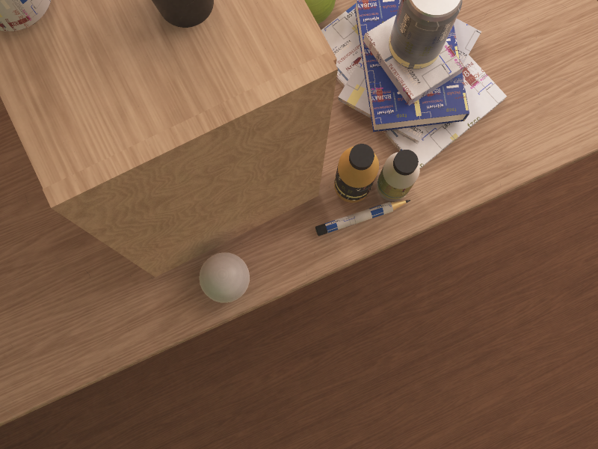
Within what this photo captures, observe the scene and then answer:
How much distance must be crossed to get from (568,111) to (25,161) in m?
0.778

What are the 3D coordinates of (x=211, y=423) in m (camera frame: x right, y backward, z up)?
(-0.199, -1.706, -0.456)

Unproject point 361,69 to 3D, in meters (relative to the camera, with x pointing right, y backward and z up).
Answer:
(0.089, -1.057, 0.220)

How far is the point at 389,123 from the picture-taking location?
101.9 centimetres

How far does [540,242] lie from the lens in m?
1.793

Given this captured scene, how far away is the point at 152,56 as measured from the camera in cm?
60.4

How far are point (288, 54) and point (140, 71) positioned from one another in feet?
0.395

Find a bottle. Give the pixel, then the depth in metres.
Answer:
(398, 175), 0.943 metres

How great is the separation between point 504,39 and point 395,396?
3.022 ft

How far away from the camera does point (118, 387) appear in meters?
1.720

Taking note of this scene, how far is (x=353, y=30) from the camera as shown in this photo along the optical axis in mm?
1082

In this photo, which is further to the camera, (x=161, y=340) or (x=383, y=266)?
(x=383, y=266)

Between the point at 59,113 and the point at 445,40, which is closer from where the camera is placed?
the point at 59,113

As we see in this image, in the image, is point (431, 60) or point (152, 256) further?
point (431, 60)

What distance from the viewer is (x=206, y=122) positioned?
0.593m

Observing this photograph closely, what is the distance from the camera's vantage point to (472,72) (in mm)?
1071

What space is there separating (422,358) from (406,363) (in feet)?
0.131

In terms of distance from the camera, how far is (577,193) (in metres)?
1.817
